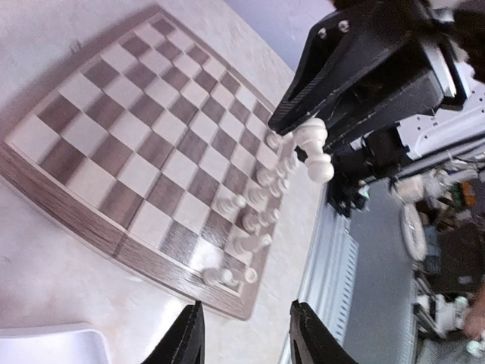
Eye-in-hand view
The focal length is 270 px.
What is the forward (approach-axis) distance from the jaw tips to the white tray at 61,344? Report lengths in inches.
0.5

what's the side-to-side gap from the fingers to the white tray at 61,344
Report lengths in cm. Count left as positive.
+13.9

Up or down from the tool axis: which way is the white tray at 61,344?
down

